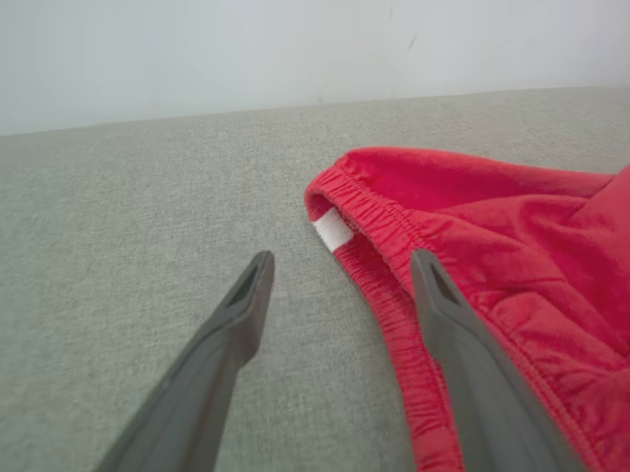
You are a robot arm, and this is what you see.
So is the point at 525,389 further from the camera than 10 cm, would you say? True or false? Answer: false
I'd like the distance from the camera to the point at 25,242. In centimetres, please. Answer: 17.8 cm
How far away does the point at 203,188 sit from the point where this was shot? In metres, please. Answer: 0.204 m
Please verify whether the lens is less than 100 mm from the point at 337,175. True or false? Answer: false
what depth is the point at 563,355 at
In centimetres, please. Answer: 9.4 cm
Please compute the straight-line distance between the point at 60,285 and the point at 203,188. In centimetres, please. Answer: 8.6 cm
